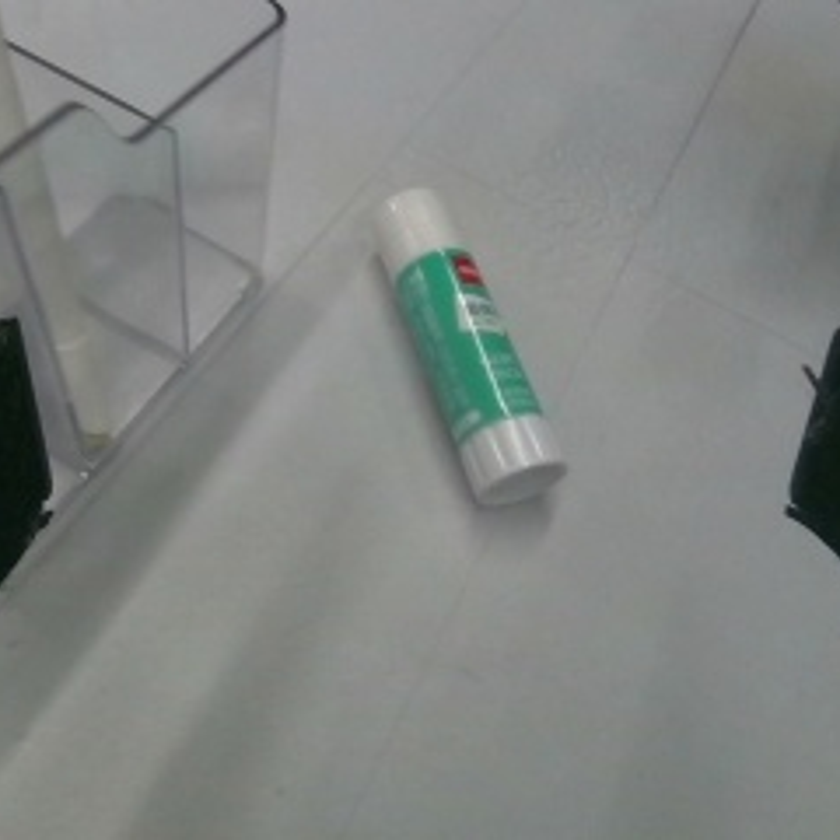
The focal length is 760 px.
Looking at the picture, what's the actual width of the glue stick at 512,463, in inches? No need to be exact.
1 in
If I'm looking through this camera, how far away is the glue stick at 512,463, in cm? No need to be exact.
19 cm
